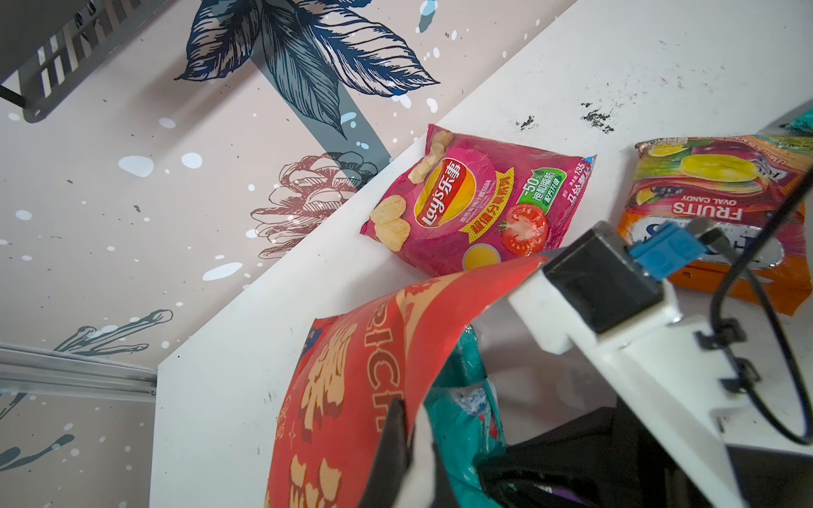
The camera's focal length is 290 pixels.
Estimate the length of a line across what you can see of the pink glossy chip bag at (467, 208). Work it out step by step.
Physical span ~ 24.4 cm
Opposite edges: (385, 194), (568, 225)
Span in pixels = sqrt((568 - 385)**2 + (225 - 194)**2) = 186 px
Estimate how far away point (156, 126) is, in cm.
36.6
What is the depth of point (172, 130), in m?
0.376
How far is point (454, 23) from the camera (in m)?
0.465
